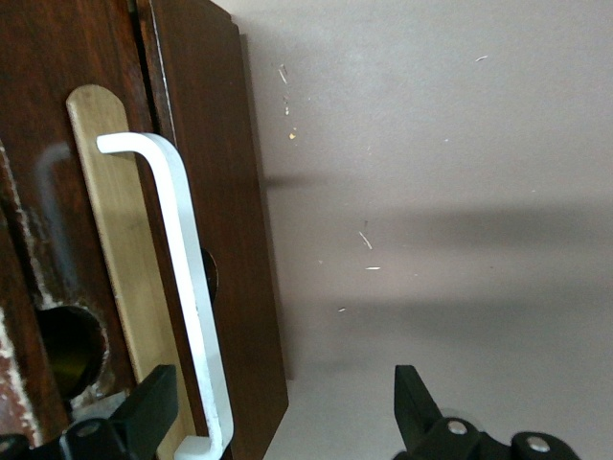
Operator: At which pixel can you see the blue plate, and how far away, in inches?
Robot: I can't spot any blue plate.
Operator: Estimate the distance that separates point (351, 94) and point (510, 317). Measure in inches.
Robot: 8.1 in
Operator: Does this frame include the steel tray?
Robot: No
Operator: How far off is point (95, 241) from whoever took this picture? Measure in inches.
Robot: 6.0 in
